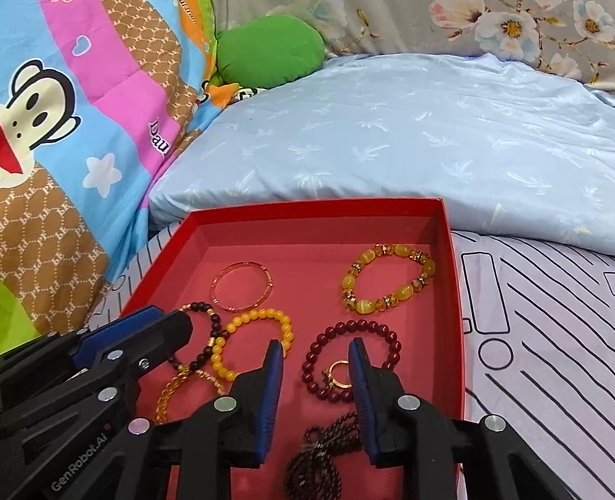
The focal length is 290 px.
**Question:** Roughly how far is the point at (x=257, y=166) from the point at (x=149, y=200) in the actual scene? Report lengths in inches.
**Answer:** 7.4 inches

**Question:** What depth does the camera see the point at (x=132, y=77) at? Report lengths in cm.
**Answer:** 37.5 centimeters

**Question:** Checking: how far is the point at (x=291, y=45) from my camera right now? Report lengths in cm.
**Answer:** 72.2 centimeters

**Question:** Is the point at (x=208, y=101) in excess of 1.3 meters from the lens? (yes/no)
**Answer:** No

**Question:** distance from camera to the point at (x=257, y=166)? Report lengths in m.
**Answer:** 0.335 meters

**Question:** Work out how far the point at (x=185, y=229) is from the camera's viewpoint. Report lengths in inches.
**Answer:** 10.7 inches

